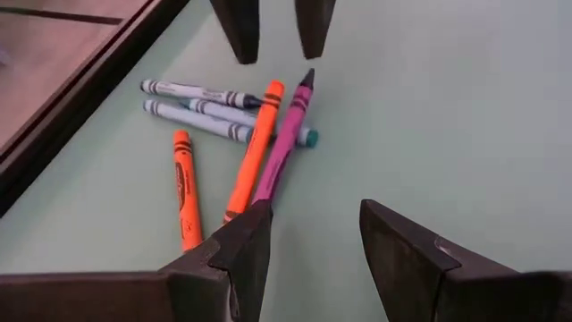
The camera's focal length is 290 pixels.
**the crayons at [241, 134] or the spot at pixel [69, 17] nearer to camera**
The crayons at [241, 134]

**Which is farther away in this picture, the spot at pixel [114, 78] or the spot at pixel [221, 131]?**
The spot at pixel [114, 78]

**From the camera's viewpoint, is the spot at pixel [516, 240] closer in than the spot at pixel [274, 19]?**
Yes

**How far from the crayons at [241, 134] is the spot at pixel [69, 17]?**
107.2 in

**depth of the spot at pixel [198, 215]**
5.4 in

